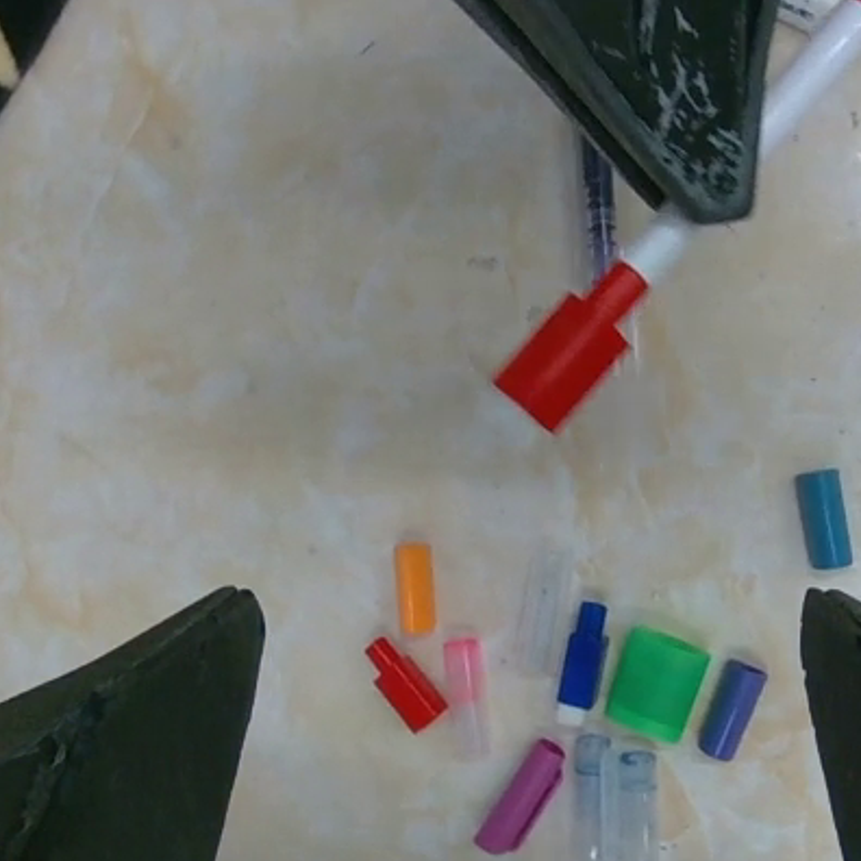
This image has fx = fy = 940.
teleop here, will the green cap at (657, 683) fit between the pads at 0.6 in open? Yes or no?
no
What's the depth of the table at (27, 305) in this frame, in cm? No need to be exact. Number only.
37
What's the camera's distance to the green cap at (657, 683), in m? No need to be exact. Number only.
0.29
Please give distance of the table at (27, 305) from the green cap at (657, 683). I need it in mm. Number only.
286
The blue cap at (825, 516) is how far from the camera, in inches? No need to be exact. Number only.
11
